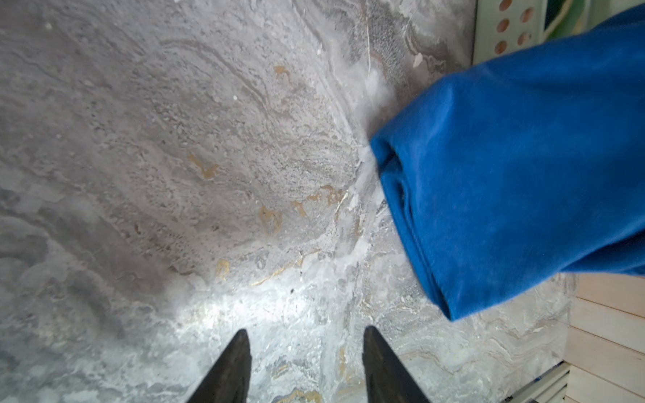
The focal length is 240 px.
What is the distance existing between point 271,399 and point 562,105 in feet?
0.80

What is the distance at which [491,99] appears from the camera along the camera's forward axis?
0.547ft

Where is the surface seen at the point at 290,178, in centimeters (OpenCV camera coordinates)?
(-1.9, -1.2, 13.7)

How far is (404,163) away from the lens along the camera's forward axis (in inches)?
6.30

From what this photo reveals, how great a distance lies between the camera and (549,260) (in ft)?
0.56

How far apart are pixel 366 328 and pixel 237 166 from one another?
3.52 inches

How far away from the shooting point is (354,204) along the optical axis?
0.17 metres

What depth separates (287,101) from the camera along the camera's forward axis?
0.13 m

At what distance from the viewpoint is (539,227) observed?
0.576 feet

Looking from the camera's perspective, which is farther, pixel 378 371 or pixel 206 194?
pixel 206 194

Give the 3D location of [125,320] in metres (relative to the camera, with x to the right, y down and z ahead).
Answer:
(-0.086, 0.048, 0.100)

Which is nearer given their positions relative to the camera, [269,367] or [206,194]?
[206,194]

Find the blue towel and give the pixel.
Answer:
(522,174)

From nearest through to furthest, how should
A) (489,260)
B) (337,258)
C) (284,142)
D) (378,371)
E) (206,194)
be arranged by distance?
1. (378,371)
2. (206,194)
3. (284,142)
4. (337,258)
5. (489,260)

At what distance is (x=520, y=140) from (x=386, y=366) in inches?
6.53

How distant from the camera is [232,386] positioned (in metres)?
0.07

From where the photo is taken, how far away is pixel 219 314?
0.403ft

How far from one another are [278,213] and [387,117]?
0.332 ft
